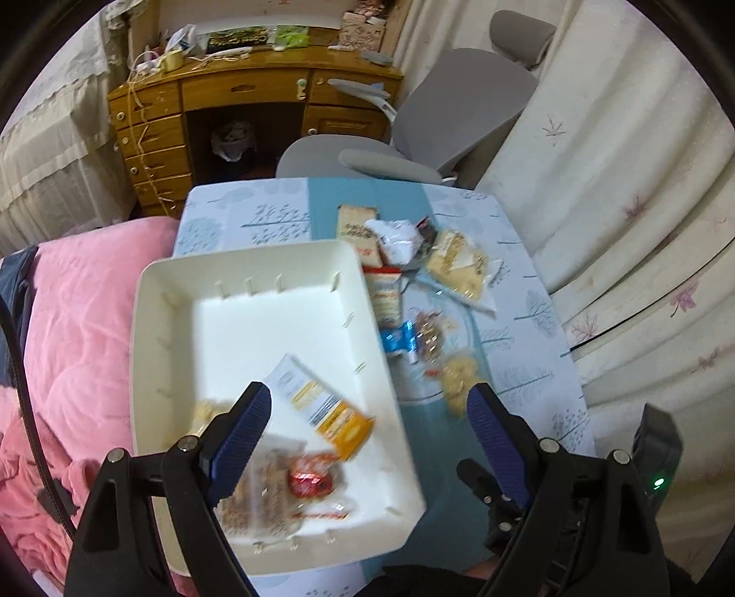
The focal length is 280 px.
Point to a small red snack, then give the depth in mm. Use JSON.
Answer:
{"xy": [310, 480], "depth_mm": 231}

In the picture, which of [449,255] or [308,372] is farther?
[449,255]

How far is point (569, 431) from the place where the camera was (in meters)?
0.353

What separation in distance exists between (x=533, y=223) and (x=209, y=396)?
2.170ft

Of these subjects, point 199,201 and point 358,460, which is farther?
point 199,201

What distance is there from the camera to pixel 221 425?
8.1cm

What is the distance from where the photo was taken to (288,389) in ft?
0.927

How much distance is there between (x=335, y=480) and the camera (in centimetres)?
26.1

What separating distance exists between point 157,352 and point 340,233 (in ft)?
0.908

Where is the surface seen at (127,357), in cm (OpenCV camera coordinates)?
(-43.5, 8.6, 37.4)

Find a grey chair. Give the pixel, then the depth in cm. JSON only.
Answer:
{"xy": [450, 119], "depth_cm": 60.0}

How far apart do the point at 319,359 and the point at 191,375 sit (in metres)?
0.155

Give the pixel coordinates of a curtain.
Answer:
(620, 183)

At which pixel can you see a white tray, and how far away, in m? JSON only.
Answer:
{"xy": [152, 321], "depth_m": 0.242}

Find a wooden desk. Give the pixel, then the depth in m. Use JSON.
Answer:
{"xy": [239, 91], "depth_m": 0.710}

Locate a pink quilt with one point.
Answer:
[69, 321]

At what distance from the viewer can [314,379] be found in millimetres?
307

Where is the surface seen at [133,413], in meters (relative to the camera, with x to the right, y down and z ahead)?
(-0.203, 0.090, 0.171)

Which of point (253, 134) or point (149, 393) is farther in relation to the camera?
point (253, 134)

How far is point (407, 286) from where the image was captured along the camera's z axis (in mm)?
400

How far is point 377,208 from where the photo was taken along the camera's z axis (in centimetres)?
46.4

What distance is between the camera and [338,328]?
0.344 meters

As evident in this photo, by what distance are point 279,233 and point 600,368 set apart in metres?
0.583
